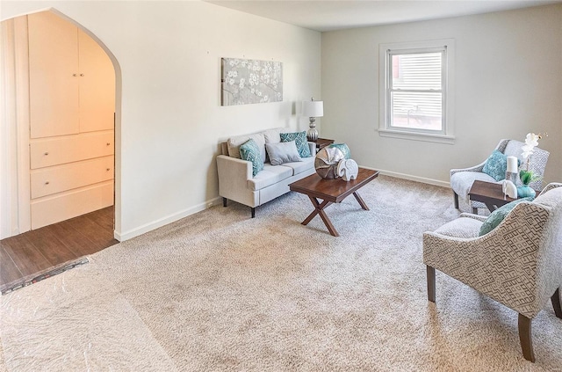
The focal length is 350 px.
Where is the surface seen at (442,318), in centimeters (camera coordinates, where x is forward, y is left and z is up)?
(224, -104, -86)

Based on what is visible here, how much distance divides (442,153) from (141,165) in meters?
4.22

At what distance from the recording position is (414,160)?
5516 mm

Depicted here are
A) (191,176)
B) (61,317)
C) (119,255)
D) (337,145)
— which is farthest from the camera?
(337,145)

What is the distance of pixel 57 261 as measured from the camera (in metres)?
3.08

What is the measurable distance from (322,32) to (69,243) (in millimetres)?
5051

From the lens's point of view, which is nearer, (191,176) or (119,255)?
(119,255)

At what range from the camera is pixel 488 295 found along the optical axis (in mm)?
2002

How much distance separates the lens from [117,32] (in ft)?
10.3

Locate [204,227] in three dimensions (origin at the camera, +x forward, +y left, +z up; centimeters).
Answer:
(377, 84, -45)

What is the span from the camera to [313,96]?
6.14 metres

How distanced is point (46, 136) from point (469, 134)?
5.35 metres

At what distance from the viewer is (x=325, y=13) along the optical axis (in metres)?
4.55

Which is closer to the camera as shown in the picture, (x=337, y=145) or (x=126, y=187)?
(x=126, y=187)

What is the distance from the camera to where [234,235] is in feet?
11.7

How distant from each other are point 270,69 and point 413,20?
2171 mm

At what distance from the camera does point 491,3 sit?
4.05 meters

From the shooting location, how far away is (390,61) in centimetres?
546

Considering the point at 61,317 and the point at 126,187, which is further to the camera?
the point at 126,187

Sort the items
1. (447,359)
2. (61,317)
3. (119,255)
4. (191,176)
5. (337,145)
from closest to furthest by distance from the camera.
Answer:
(447,359), (61,317), (119,255), (191,176), (337,145)

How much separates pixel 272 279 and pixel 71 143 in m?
2.95

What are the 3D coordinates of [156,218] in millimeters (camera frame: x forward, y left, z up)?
(3760, 1353, -354)

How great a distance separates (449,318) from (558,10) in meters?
4.04
